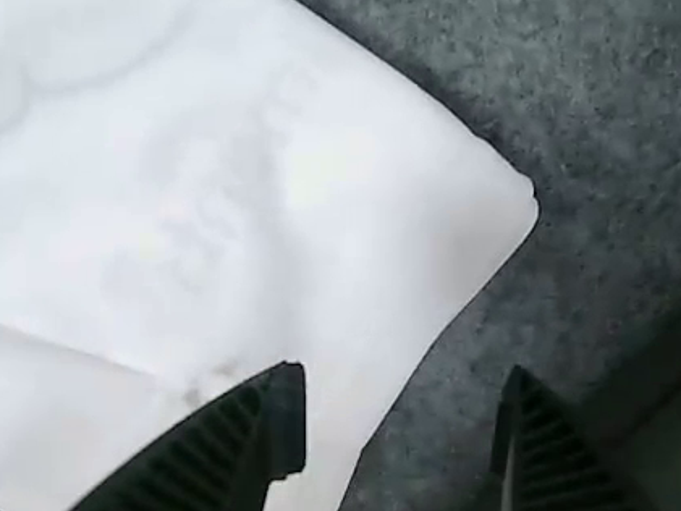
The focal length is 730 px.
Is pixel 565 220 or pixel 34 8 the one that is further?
pixel 565 220

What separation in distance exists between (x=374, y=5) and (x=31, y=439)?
0.15 meters

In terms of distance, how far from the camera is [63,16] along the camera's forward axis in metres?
0.18

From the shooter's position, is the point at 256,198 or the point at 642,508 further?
the point at 256,198

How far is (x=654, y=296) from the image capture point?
22.1 cm

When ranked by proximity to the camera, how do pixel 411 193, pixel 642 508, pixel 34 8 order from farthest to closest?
pixel 411 193
pixel 34 8
pixel 642 508

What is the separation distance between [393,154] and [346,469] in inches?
3.77

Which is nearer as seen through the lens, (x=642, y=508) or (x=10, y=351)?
(x=642, y=508)

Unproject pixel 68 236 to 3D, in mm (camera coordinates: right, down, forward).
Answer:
(-71, -5, 194)

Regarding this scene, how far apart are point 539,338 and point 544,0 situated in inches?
3.80

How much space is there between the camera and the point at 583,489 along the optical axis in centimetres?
9.5

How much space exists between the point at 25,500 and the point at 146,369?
51 mm

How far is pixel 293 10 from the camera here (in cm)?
18.9

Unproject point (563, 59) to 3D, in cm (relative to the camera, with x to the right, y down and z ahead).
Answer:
(6.1, -5.4, 20.1)

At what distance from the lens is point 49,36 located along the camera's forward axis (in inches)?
7.20

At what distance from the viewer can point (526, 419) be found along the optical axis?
0.361 ft

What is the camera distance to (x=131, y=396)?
0.21 meters

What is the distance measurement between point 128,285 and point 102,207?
22 millimetres

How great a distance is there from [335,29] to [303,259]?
2.44 inches

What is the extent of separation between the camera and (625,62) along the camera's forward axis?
20.3 cm

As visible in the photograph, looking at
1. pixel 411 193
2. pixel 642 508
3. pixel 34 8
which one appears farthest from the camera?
pixel 411 193

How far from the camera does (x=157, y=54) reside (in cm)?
18.7

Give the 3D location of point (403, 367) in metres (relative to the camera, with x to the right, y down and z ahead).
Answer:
(0.019, 0.033, 0.215)
